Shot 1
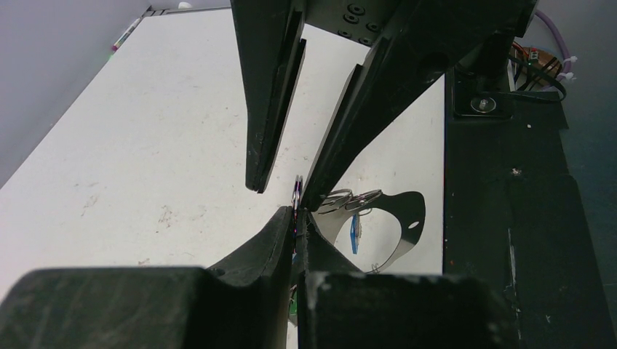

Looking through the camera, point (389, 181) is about 38.8 cm away.
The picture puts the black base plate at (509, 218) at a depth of 33.0 cm.
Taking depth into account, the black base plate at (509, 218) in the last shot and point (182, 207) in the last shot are 39.9 cm apart.
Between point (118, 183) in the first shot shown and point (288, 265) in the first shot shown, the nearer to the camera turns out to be point (288, 265) in the first shot shown.
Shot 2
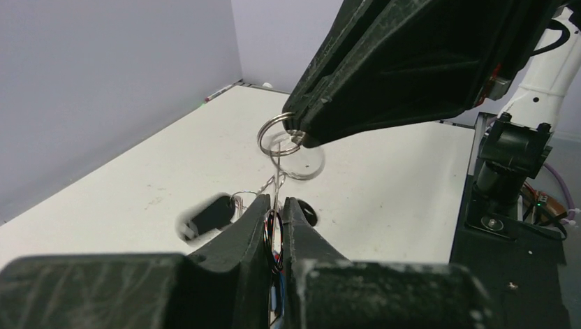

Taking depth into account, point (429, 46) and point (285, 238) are 9.1 cm apart.
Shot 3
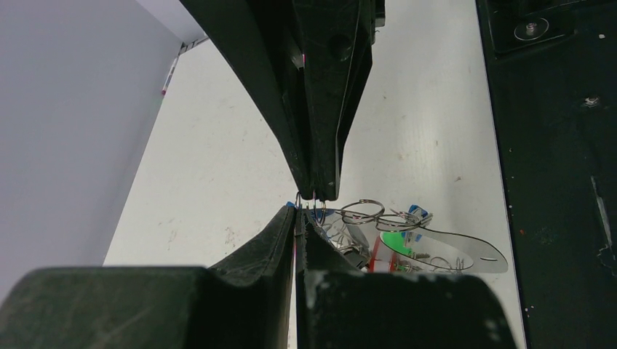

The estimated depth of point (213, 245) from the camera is 47.7 cm.
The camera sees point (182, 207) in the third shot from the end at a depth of 43.2 cm.
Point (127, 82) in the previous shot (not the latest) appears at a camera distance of 71.8 cm.
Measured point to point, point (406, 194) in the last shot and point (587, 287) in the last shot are 16.3 cm apart.
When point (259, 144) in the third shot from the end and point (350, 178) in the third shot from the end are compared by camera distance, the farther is point (350, 178) in the third shot from the end.
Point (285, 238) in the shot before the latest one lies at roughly 9.2 cm from the camera.
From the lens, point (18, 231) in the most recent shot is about 55.9 cm away.
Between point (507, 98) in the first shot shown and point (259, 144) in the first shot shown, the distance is 42.0 cm.
